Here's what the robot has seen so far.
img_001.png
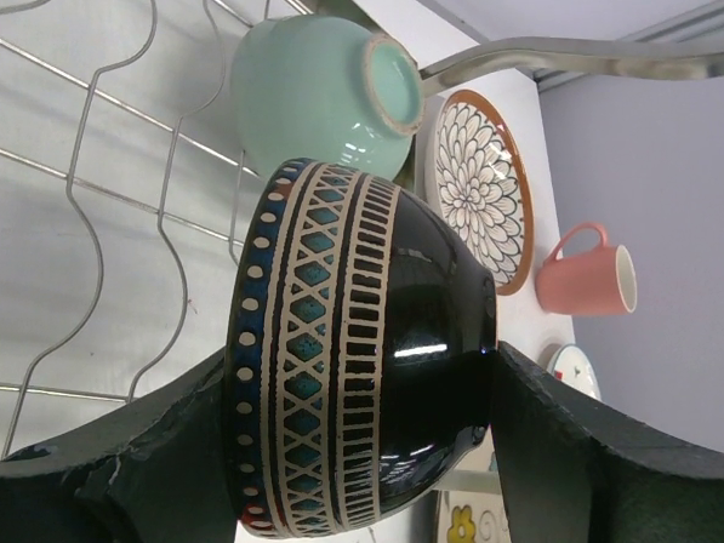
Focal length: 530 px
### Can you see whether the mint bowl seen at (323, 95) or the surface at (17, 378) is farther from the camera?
The mint bowl seen at (323, 95).

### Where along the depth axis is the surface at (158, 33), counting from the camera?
31.2 cm.

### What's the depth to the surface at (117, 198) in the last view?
27.3 cm.

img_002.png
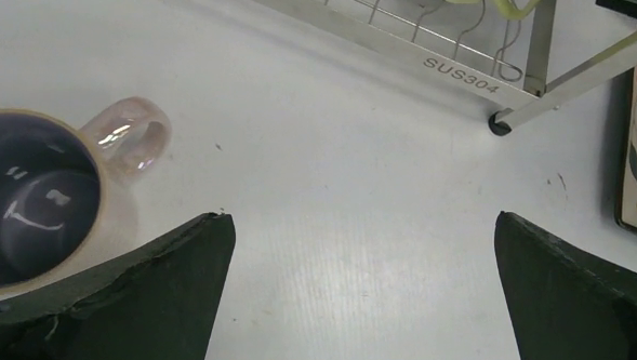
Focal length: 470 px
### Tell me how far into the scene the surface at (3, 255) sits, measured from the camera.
31.8 cm.

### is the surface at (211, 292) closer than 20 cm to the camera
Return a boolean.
True

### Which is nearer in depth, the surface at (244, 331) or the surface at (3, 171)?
The surface at (3, 171).

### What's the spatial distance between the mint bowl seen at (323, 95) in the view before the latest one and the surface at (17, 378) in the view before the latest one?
18.8 cm.

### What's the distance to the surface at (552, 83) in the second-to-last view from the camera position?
78.7 cm.

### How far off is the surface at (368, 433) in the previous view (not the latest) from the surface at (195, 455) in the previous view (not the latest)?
3.7 cm.

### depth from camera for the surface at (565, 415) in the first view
8.5 cm.

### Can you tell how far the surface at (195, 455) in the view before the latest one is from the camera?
9.3 cm.

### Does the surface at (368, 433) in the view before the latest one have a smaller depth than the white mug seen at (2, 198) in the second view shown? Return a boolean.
True

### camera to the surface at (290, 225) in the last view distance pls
36.9 cm.

